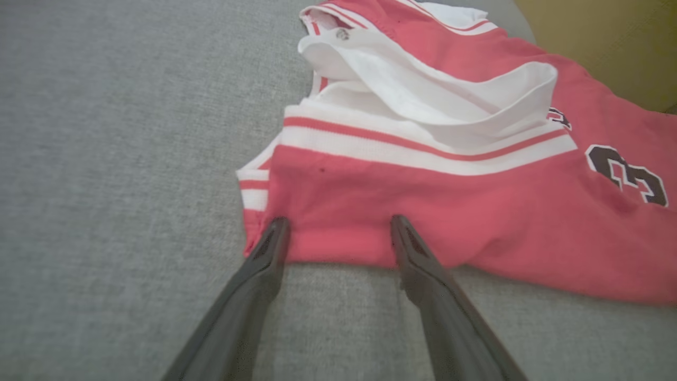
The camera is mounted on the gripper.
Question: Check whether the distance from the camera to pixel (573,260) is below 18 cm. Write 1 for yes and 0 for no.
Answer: 1

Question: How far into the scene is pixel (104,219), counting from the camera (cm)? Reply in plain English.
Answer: The depth is 8 cm.

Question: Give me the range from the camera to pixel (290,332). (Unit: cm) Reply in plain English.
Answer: Approximately 8 cm.

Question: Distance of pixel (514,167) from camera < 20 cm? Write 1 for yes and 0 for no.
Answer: 1

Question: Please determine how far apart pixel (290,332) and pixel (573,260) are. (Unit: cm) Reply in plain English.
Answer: Best guess: 13 cm.

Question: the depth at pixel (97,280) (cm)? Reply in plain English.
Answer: About 8 cm from the camera.

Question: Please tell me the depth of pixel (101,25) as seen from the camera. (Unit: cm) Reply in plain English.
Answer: About 12 cm.

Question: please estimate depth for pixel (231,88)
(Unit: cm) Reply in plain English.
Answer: About 12 cm.

